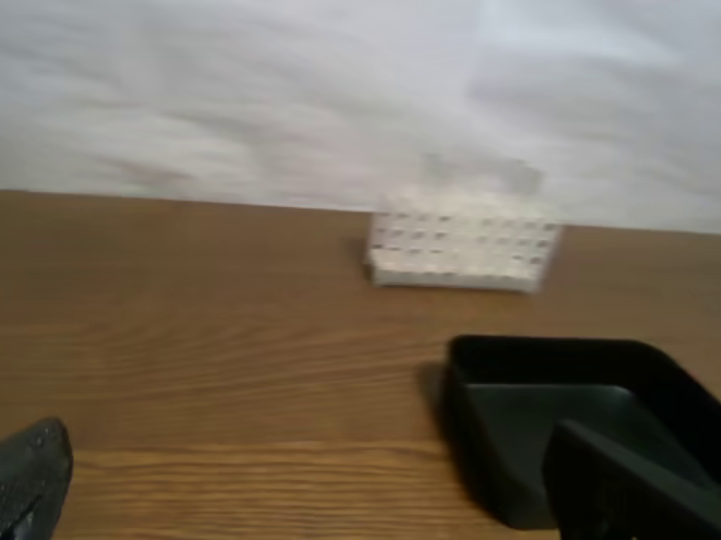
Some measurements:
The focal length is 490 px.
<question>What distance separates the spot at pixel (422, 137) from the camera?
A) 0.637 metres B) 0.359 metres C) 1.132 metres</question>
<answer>A)</answer>
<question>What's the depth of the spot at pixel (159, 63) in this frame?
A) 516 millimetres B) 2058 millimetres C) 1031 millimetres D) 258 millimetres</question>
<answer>A)</answer>
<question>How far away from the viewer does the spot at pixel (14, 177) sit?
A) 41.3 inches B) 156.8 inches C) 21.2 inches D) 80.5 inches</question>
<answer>C)</answer>
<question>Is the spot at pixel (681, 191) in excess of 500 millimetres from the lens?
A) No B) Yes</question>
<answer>B)</answer>
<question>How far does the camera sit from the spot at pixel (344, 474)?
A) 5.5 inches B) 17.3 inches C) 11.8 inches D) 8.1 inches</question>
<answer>C)</answer>
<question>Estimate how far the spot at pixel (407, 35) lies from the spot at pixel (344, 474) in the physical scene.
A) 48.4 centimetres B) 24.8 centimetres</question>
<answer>A)</answer>
